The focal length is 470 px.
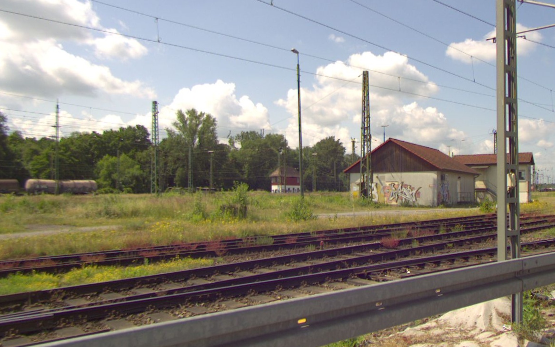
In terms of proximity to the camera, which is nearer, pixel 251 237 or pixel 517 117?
pixel 517 117

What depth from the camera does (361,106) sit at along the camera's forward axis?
4382 cm

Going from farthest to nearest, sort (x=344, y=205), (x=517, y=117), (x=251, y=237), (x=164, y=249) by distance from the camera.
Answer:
(x=344, y=205) > (x=251, y=237) > (x=164, y=249) > (x=517, y=117)

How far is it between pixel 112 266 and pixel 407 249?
7412 millimetres

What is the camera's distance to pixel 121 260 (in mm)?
11819

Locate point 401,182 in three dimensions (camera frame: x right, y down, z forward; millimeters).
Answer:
(12031, 849, 45059)

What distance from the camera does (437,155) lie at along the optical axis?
160 ft

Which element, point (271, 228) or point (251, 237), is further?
point (271, 228)

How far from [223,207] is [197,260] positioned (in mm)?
10640

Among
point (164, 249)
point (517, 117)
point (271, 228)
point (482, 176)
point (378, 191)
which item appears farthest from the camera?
point (482, 176)

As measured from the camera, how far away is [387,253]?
12.0m

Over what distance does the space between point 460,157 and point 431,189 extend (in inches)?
812

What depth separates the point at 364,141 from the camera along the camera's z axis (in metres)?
44.3

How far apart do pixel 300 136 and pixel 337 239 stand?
23.7m

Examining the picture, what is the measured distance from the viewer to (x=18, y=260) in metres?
11.9

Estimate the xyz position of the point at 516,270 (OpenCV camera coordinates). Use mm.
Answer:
(5264, 2044, 9989)

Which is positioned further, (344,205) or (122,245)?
(344,205)

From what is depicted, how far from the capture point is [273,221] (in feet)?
63.3

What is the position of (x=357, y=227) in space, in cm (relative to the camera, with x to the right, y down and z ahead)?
(349, 224, 2044)

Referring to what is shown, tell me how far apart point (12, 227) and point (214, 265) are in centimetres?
1482

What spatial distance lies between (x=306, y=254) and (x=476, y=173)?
1902 inches

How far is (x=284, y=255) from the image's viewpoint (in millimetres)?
13113

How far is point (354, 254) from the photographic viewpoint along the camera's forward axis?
13.1 m
